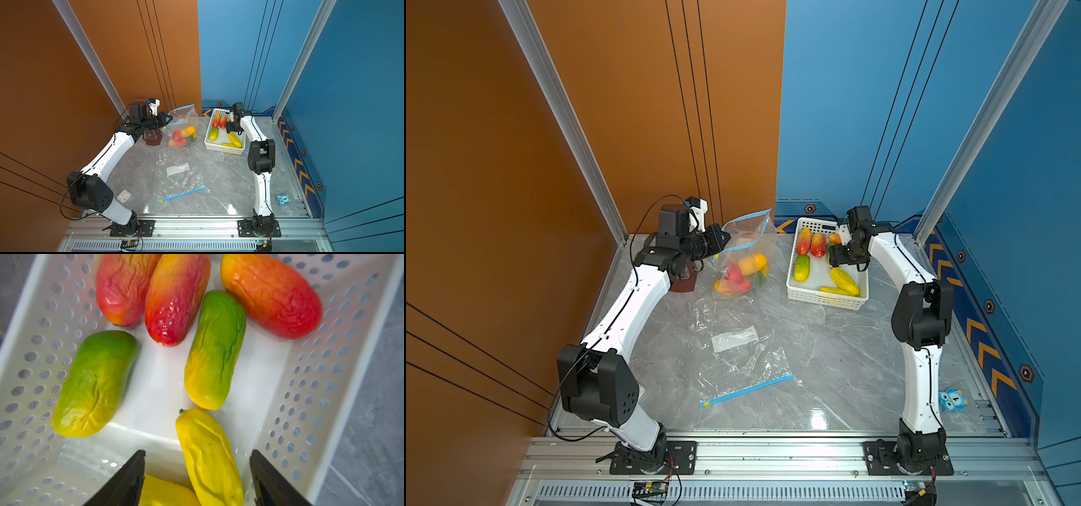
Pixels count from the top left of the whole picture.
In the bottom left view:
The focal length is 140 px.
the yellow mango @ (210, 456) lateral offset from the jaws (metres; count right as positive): 0.01
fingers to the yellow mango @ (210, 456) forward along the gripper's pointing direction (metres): 0.04
